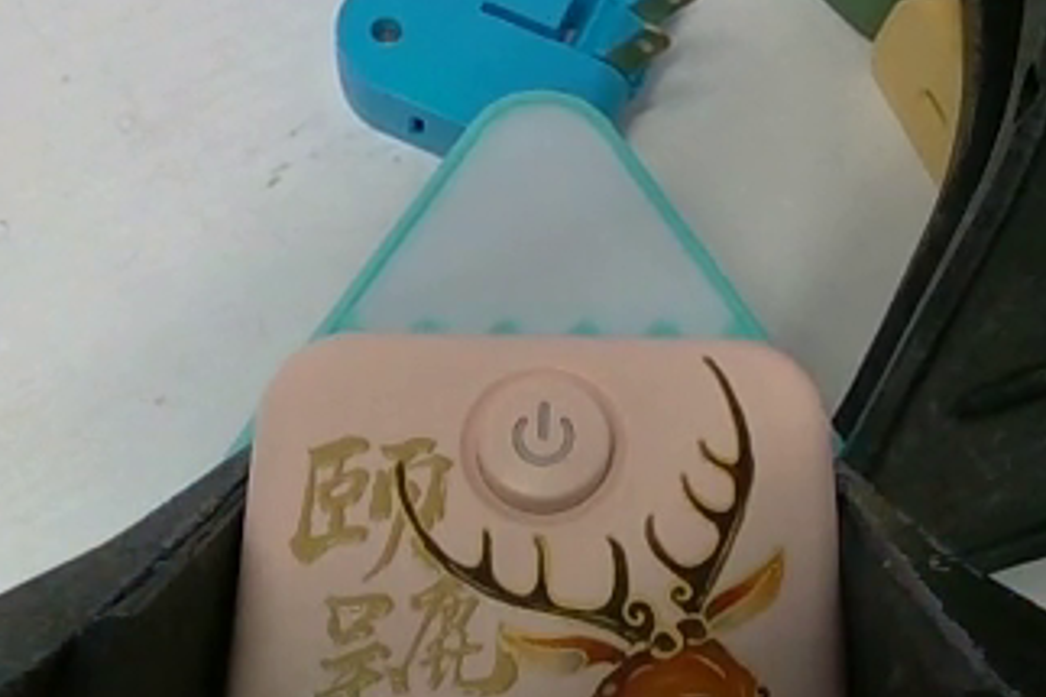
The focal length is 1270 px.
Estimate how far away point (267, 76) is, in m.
0.252
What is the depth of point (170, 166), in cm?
24.2
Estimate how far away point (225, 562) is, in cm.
11.8
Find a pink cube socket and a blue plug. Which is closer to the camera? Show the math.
Pink cube socket: pixel (532, 656), depth ≈ 11.3 cm
Blue plug: pixel (500, 4), depth ≈ 24.7 cm
Comparison: 11.3 < 24.7
Closer: pink cube socket
